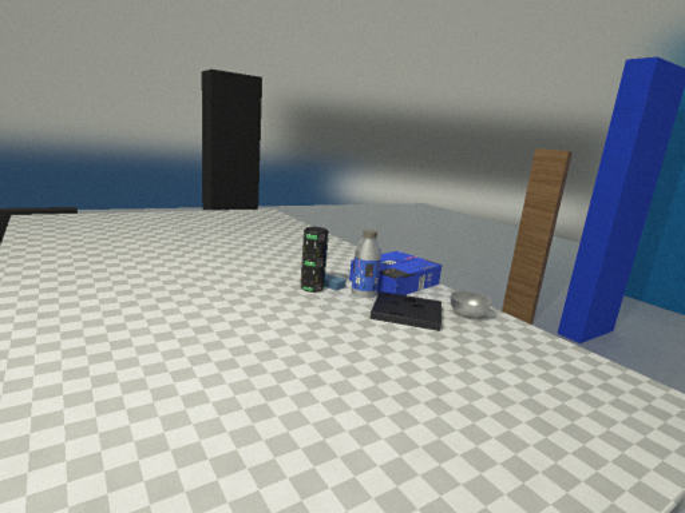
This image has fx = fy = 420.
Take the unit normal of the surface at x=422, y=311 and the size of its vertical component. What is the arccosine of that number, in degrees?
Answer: 2
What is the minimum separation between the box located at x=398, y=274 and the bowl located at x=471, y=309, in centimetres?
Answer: 9.9
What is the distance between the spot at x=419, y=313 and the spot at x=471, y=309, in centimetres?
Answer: 10.2
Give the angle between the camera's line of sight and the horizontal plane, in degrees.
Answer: 16
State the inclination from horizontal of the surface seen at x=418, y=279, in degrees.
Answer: 89
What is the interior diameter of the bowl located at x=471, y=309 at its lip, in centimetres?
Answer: 7.5
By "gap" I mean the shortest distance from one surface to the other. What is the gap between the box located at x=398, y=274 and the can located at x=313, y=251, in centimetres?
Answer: 8.4
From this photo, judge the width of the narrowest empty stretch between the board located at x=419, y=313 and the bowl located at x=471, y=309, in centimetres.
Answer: 1.8
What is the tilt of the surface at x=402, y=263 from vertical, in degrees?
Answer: 90
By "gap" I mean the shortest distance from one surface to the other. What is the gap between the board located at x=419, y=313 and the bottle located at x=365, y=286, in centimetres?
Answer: 0.9
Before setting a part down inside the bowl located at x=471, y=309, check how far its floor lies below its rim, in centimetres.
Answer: 2.8
